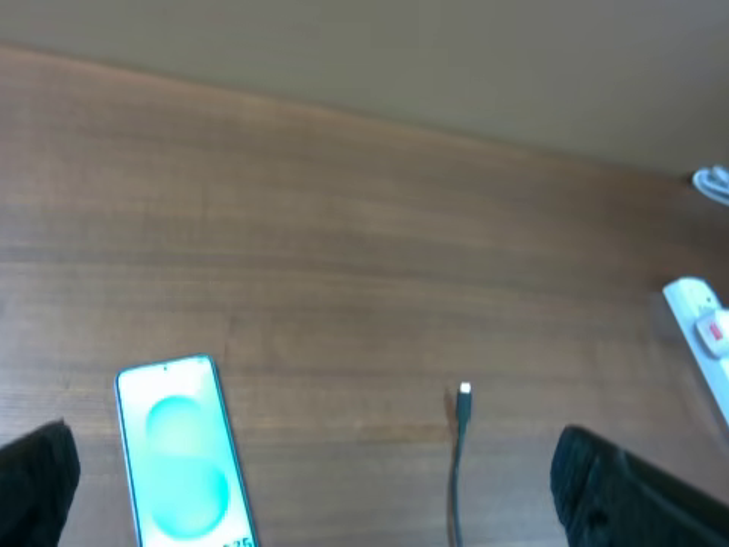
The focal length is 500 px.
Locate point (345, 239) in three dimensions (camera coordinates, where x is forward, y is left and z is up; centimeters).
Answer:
(48.8, 2.0, 3.4)

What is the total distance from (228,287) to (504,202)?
14.22 inches

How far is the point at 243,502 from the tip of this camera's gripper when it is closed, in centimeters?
26.7

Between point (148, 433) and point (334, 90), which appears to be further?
point (334, 90)

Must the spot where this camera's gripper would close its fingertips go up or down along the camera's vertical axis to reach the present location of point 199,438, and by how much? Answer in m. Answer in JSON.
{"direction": "down", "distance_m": 0.081}

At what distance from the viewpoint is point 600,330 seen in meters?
0.556

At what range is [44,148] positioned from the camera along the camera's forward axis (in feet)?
1.359

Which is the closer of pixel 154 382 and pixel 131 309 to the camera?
pixel 154 382

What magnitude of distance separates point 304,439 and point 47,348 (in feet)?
0.648

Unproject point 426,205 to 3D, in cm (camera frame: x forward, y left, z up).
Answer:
(55.8, -6.7, 7.6)

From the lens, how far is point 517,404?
461 mm

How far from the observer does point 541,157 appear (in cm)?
69.6

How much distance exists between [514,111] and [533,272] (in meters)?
0.217

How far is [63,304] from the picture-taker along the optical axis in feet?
1.152

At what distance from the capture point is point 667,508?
2.76 inches

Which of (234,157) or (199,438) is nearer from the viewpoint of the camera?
(199,438)

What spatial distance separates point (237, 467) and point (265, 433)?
3.3cm

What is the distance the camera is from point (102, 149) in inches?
17.16

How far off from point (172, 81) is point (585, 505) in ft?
1.806

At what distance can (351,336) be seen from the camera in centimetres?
43.2

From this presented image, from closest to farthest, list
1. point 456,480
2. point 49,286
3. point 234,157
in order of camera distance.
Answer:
point 49,286
point 456,480
point 234,157

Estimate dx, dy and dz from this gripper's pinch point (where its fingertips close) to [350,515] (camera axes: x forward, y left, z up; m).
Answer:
(0.259, 0.002, -0.141)

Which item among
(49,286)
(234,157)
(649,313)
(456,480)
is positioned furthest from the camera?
(649,313)

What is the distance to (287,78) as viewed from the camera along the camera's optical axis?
1.791ft

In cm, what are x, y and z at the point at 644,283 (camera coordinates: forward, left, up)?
(63.0, -34.1, -1.2)

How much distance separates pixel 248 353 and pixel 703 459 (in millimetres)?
462

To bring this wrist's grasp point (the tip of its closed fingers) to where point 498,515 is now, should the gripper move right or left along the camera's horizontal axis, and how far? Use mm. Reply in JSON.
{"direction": "right", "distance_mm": 115}
